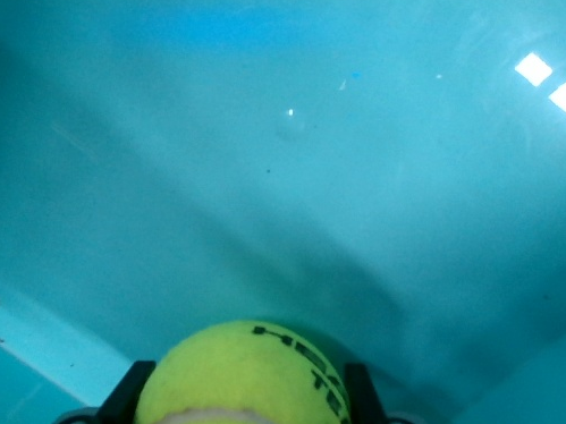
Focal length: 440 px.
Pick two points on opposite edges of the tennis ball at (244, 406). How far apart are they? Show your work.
Real size: about 5.9 cm
Edge pixels: (137, 406), (347, 406)
Size in the image = 347 - 137 = 210 px
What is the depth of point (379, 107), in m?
0.121
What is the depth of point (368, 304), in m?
0.144
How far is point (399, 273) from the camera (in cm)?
13.9
